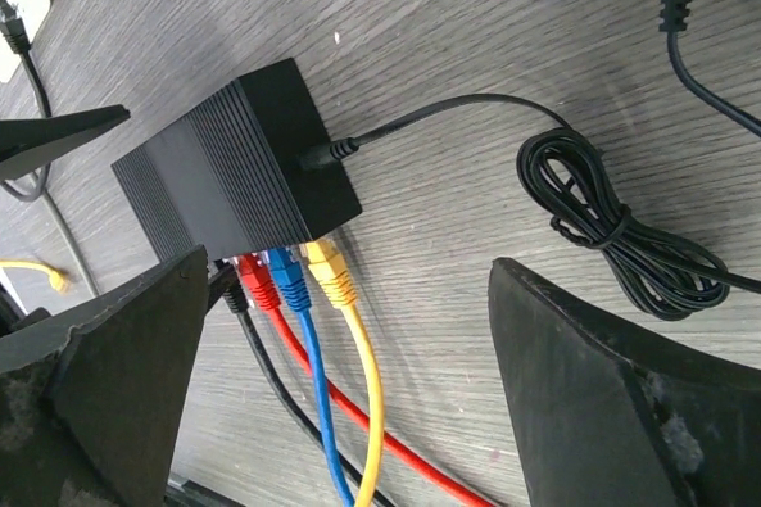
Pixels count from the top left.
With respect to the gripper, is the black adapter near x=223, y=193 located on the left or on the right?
From what I can see, left.
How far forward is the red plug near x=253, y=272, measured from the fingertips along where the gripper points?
5.9 centimeters or so.
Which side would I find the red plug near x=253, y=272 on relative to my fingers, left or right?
My answer: left.
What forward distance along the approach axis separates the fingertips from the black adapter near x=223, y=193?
That'd be 6.8 centimeters.
